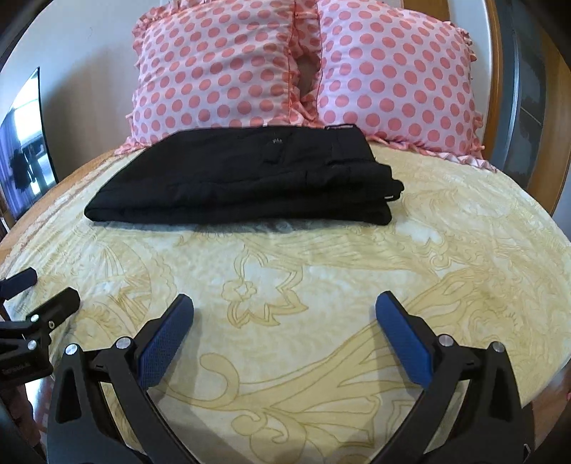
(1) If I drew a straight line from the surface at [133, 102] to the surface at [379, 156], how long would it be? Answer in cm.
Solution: 67.0 cm
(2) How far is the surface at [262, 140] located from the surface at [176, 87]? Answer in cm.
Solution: 31.1 cm
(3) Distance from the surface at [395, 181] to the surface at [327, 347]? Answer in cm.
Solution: 13.6 cm
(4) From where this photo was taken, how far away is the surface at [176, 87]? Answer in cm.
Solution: 37.2 cm
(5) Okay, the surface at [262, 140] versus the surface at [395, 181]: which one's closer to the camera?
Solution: The surface at [395, 181]
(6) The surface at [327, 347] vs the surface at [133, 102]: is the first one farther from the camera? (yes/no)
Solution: No
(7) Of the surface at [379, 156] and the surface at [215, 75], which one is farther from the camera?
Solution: The surface at [215, 75]
